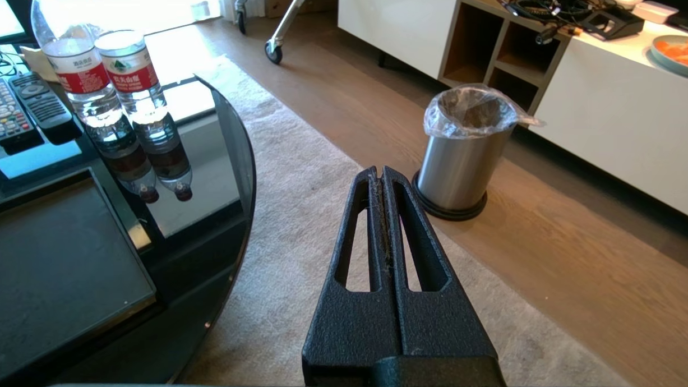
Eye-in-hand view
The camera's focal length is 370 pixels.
Please tell me the depth of the tray seen at (56, 256) as seen from the camera. Give it in cm. No need to be exact.
=> It's roughly 42 cm from the lens.
How far back from the lens is the point at (46, 37)? Give it in cm. No need to be exact.
=> Maybe 50 cm.
How much farther from the viewer is the point at (523, 144) than the point at (595, 148)? Give it in cm. No need to be exact.
=> 25 cm farther.
camera to the point at (202, 286) distance pls
Give it in cm. No need to be exact.
=> Its depth is about 40 cm.
Check whether the distance from the camera to the point at (280, 138) exceeds 100 cm. Return a boolean.
=> True
From where this photo was taken, how far away is the point at (205, 257)? Give it in cm. No need to be exact.
=> Around 43 cm.
From where this photo was taken, how far away is the point at (511, 205)? Give it in cm. No need to be exact.
=> It's roughly 112 cm from the lens.
